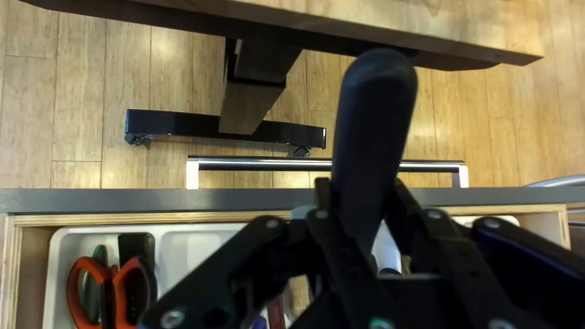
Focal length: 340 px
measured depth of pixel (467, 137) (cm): 142.0
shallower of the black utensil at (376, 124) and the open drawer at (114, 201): black utensil
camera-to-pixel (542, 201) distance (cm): 39.7
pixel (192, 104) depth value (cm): 114.6
